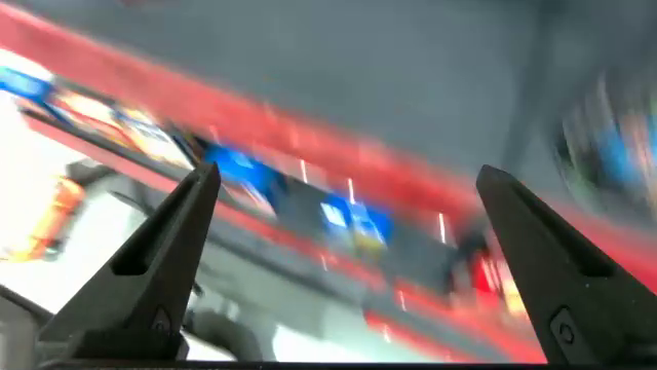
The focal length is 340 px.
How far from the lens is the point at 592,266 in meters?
0.079

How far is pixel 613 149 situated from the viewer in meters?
0.184

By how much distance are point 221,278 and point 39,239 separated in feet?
2.282

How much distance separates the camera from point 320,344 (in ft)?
3.088

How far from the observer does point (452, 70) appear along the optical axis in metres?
0.252

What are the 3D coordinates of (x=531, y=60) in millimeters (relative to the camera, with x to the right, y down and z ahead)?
(160, -97, 258)

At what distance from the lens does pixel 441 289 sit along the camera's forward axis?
0.567 m

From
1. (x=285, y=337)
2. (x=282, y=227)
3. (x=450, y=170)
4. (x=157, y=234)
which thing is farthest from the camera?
(x=285, y=337)

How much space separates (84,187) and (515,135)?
55.47 inches

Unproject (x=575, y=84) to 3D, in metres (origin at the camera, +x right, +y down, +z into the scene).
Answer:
(0.189, -0.075, 0.250)

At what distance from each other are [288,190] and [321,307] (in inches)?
18.38

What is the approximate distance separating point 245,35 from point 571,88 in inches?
9.88

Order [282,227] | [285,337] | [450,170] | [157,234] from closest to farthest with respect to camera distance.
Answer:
1. [157,234]
2. [450,170]
3. [282,227]
4. [285,337]

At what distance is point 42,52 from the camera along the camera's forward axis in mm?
276

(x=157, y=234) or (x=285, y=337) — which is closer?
(x=157, y=234)

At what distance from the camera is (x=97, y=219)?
1.170m

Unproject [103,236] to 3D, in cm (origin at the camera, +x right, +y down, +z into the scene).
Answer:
(-76.5, 18.0, 114.7)

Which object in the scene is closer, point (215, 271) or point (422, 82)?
point (422, 82)

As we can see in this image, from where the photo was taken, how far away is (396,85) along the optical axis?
0.245 m

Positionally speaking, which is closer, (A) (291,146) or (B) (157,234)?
(B) (157,234)

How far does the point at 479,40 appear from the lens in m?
0.264

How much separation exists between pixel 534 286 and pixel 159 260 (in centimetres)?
9.7

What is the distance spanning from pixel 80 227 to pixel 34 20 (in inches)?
45.10
